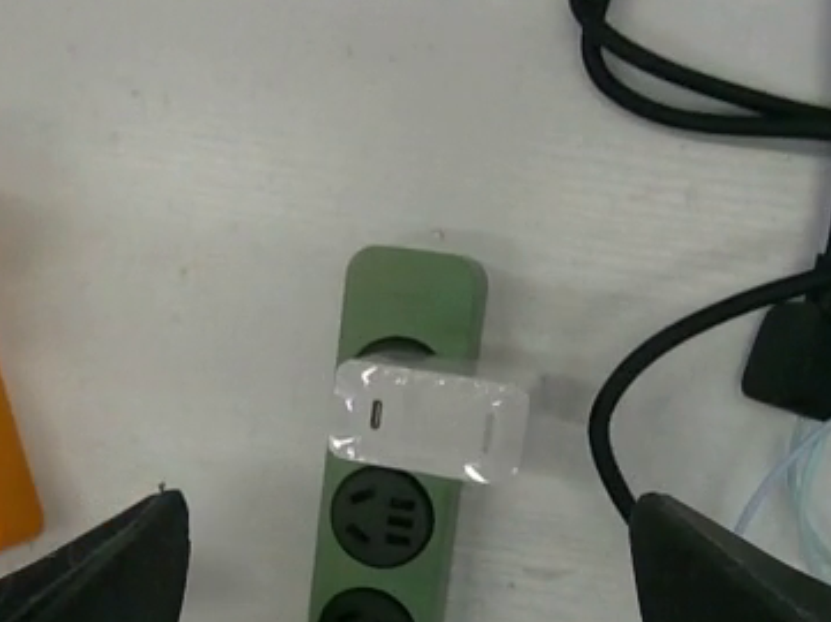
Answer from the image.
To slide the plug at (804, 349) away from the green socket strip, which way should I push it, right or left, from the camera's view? right
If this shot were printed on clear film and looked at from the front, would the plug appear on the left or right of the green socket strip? right
